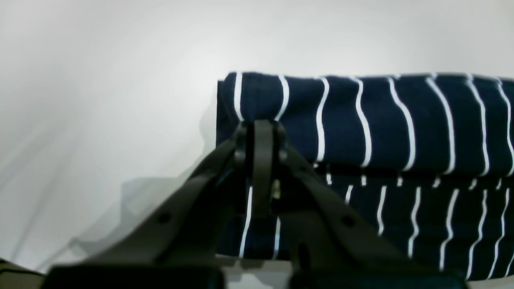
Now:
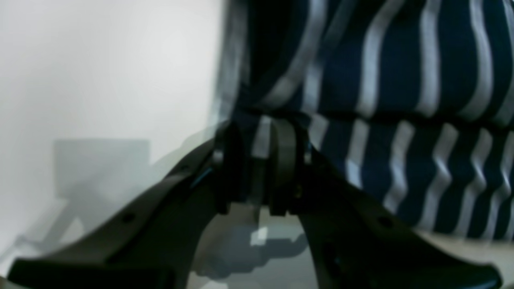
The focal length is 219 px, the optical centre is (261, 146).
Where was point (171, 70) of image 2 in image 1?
[167, 141]
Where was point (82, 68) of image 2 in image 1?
[117, 143]
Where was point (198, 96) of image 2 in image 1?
[184, 156]
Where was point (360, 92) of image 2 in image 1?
hidden
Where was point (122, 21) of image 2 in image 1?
[140, 116]
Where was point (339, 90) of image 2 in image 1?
hidden
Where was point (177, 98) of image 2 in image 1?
[171, 158]
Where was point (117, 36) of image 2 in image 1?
[137, 124]
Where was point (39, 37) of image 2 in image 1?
[95, 128]
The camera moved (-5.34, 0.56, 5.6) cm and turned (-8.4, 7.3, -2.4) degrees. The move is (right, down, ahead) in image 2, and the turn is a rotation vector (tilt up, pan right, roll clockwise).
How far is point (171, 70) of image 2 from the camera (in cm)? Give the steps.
Match in image 1: (167, 141)
Lens distortion: small
Without the rotation = (167, 141) rotated by (8.4, -7.3, 2.4) degrees = (131, 102)
Parallax in x = 131 - 171 = -40 px
Pixels from centre = 131 - 261 = -130 px
Depth = (focal length × move right - pixels from centre × move ahead) / parallax = (219 × (-5.34) - (-130) × 5.6) / (-40) = (-1169.46 - (-728)) / (-40) = -441.46 / (-40) = 11.0 cm
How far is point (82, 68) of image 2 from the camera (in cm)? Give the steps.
Match in image 1: (117, 143)
Lens distortion: small
Without the rotation = (117, 143) rotated by (8.4, -7.3, 2.4) degrees = (71, 101)
Parallax in y = 101 - 68 = 33 px
Pixels from centre = 101 - 146 = -45 px
Depth = (focal length × move down - pixels from centre × move ahead) / parallax = (219 × 0.56 - (-45) × 5.6) / 33 = (122.64 - (-252)) / 33 = 374.64 / 33 = 11.4 cm
